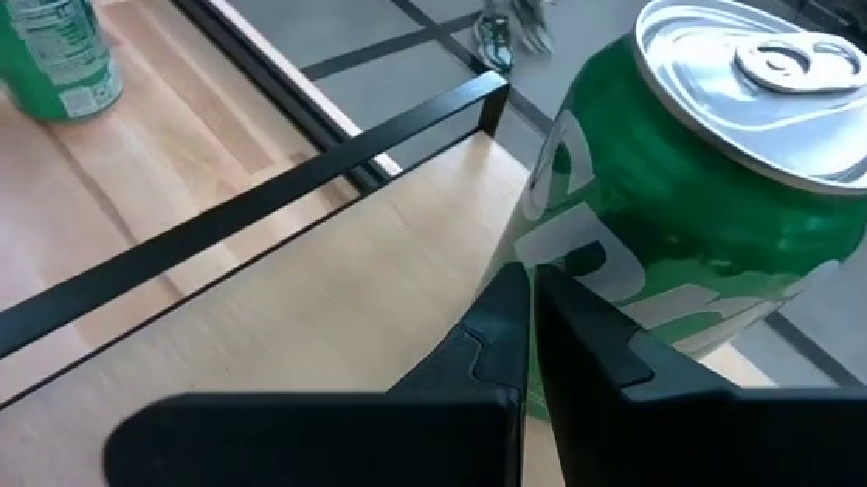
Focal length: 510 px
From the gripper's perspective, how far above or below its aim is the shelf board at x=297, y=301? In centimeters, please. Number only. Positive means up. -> -3.6
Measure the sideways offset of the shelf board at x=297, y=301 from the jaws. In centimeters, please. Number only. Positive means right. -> -7.8
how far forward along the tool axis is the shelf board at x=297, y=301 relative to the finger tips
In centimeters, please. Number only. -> 5.4
